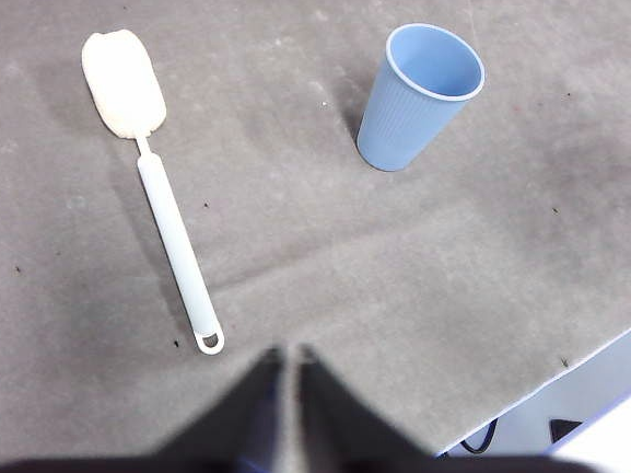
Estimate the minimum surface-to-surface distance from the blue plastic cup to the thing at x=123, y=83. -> ~16.6 cm
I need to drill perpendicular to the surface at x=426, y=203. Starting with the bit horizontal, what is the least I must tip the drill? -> ~90 degrees
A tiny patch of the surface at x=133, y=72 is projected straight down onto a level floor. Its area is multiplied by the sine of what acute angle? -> ~64 degrees
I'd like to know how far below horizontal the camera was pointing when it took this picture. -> ~56 degrees
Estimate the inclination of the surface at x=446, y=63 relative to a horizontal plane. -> ~84 degrees
